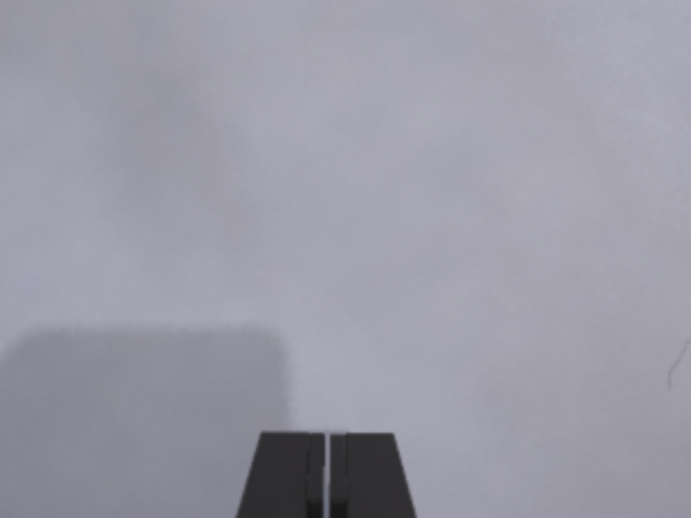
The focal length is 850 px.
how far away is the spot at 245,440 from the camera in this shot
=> roughly 16.5 centimeters
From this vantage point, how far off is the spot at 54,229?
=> roughly 18.3 centimeters
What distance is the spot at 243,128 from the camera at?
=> roughly 19.2 centimeters
